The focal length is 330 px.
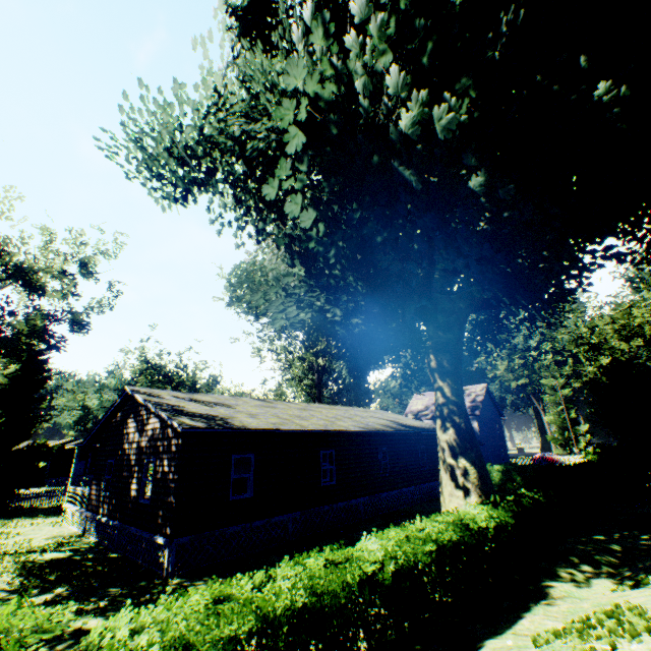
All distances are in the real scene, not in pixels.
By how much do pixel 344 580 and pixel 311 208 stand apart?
7.74 metres

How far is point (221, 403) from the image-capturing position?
16109 mm

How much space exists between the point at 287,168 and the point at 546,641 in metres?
9.13

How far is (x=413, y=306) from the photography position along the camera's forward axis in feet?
35.2

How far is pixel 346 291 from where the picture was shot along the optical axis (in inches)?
382

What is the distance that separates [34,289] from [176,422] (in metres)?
17.1

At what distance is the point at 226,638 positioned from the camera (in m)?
3.97

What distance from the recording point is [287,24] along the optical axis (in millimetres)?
7484

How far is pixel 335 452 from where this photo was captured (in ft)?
55.8

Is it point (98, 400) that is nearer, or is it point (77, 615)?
point (77, 615)

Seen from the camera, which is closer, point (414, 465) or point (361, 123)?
point (361, 123)

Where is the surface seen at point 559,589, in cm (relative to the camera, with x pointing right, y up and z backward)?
(581, -654, -807)

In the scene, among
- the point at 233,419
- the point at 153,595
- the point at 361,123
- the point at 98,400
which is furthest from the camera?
the point at 98,400

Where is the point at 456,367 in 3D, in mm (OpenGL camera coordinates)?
(5907, -1908, -14711)

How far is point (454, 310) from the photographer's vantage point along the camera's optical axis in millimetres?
15758

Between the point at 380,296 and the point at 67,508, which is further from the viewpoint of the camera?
the point at 67,508

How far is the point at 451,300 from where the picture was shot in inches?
635

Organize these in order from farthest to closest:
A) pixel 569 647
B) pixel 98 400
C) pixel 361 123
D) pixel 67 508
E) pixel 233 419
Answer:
pixel 98 400 → pixel 67 508 → pixel 233 419 → pixel 361 123 → pixel 569 647

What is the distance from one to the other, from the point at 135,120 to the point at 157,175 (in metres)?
2.31

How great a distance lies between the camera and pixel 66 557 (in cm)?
1276

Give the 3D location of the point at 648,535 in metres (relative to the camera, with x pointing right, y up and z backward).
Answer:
(12.20, -7.94, -12.30)

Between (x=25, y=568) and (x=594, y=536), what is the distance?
20499 mm

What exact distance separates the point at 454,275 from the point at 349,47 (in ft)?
29.0
